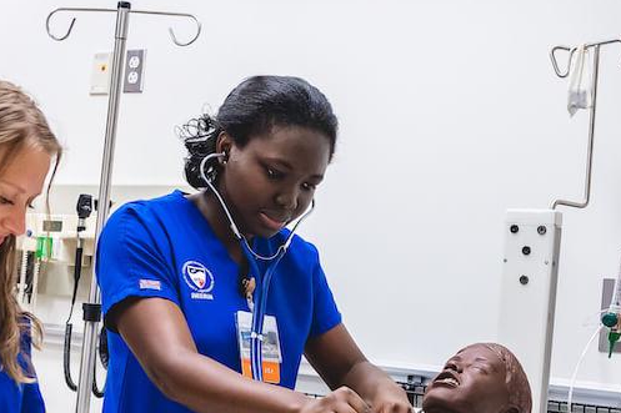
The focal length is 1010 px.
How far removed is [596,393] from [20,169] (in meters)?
1.65

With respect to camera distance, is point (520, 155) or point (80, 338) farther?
point (80, 338)

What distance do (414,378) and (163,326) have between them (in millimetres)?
1263

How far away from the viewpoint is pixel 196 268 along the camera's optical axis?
1.85 metres

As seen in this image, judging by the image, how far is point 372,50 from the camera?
3.08 m

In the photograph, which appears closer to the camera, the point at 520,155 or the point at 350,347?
the point at 350,347

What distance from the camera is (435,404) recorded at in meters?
1.91

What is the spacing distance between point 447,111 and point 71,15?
157 cm

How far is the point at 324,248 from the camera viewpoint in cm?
309

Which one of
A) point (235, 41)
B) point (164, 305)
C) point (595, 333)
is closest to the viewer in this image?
point (164, 305)

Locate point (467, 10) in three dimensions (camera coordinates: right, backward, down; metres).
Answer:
(0.45, -2.92, -0.56)

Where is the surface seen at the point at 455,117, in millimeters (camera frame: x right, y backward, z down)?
(415, -2901, -251)

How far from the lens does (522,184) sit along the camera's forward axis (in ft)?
9.02

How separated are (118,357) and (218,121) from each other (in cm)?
48

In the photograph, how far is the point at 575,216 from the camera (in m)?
2.64

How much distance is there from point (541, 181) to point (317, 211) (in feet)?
2.38

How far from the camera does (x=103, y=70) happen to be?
12.0 ft

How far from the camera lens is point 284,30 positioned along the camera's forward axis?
326 cm

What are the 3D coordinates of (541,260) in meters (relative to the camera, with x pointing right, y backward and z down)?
(0.52, -2.25, 0.12)

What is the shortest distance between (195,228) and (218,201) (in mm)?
79

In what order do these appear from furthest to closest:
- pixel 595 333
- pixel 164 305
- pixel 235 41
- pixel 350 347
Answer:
pixel 235 41 > pixel 595 333 > pixel 350 347 > pixel 164 305

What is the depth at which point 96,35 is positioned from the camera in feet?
12.1
